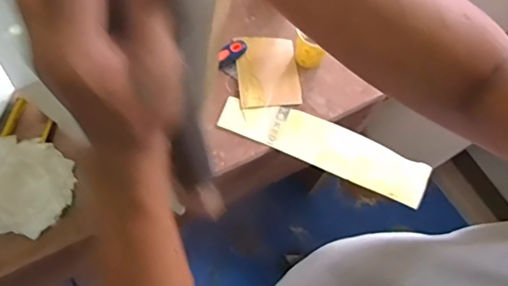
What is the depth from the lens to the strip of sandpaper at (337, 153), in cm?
80.7
